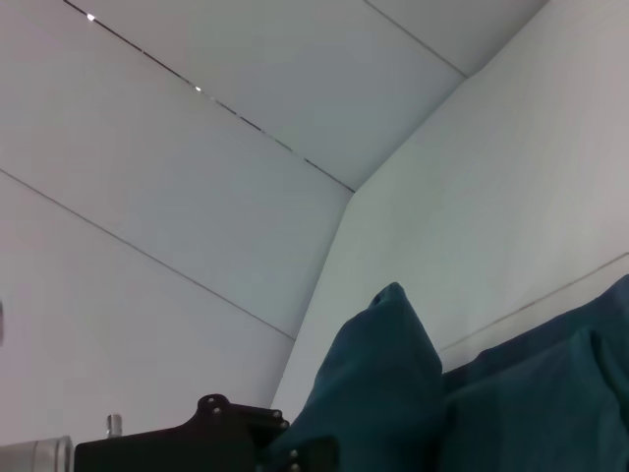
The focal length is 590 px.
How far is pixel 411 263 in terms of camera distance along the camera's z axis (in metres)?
0.806

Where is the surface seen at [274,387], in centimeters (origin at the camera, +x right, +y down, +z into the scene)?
(-8.3, 27.1, 108.5)

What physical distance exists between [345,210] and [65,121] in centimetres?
59.7

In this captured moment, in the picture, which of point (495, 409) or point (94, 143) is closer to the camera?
point (495, 409)

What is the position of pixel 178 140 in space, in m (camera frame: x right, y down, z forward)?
(-0.285, -0.199, 1.202)

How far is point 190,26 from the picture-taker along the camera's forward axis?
3.763ft

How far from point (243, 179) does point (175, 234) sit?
0.205 m

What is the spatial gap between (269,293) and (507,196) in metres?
0.605

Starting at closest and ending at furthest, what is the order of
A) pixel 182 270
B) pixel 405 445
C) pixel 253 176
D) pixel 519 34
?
pixel 405 445 < pixel 519 34 < pixel 182 270 < pixel 253 176

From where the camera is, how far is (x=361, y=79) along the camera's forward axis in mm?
1133

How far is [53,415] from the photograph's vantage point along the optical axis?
0.897 meters

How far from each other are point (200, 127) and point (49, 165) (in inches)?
12.27

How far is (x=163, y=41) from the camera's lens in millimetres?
1192

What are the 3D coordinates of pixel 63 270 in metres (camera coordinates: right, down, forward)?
(-0.424, 0.053, 0.992)

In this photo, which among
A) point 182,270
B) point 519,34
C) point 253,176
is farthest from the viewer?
point 253,176

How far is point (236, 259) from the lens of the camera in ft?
3.792

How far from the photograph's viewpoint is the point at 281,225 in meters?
1.241

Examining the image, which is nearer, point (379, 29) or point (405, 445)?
point (405, 445)

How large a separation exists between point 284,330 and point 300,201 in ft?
0.986

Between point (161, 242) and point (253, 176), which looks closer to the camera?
point (161, 242)

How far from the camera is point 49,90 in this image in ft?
3.640

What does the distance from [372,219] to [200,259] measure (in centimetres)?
33.0

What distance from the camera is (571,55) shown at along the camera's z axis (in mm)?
723
